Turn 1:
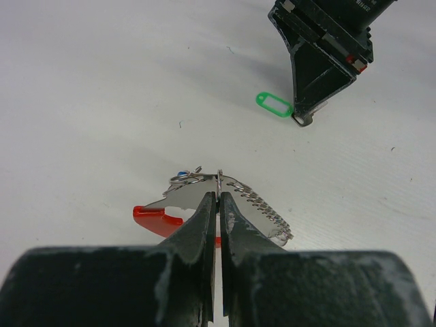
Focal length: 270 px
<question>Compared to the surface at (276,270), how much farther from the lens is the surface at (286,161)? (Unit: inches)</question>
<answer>10.5 inches</answer>
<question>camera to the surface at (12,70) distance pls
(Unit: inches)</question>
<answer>14.0 inches</answer>
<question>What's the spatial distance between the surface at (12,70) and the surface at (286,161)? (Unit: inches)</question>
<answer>14.9 inches</answer>
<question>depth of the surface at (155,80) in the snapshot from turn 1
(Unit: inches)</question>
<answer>13.6 inches</answer>
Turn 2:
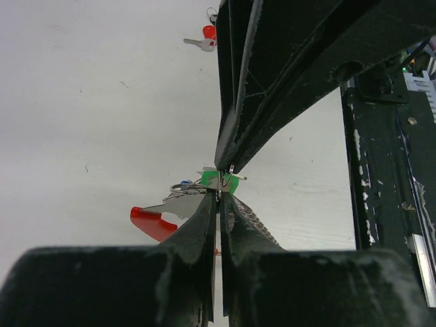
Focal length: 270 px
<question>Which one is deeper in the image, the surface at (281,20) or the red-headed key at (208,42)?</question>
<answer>The red-headed key at (208,42)</answer>
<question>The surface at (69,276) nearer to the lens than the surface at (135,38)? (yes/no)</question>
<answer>Yes</answer>
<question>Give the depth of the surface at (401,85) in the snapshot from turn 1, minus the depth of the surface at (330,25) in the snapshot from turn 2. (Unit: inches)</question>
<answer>10.7 inches</answer>
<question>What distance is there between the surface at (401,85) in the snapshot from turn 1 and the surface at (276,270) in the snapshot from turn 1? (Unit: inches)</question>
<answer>15.8 inches</answer>
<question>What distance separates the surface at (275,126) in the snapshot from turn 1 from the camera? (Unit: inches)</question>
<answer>12.5 inches</answer>
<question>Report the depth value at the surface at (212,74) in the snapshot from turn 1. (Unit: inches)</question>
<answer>13.8 inches</answer>
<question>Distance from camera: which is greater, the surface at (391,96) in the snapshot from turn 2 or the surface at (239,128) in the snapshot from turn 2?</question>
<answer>The surface at (391,96) in the snapshot from turn 2</answer>
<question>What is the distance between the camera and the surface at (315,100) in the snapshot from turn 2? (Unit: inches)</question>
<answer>3.7 inches</answer>
